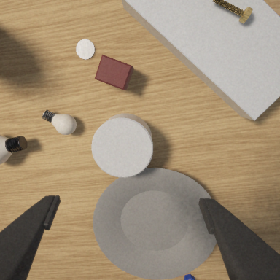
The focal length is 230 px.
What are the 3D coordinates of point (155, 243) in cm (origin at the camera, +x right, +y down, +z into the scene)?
(2.0, 13.2, 29.0)

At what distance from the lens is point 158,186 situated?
0.878ft

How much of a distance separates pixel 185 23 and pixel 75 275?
0.338m

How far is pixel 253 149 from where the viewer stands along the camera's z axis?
0.264m

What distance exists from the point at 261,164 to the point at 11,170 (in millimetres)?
302

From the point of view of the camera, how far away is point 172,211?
0.279 m

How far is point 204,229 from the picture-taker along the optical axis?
0.275m

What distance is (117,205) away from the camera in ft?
0.902

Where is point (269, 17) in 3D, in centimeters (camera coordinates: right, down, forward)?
(11.1, -10.6, 20.2)

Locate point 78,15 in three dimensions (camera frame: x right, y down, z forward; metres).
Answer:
(-0.066, -0.132, 0.235)

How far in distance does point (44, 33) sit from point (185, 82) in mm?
162

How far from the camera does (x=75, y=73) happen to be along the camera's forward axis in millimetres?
248

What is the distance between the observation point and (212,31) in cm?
20.5

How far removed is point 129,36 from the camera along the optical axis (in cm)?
23.9

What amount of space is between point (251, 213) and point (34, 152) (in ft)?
0.898

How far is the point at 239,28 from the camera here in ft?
0.671
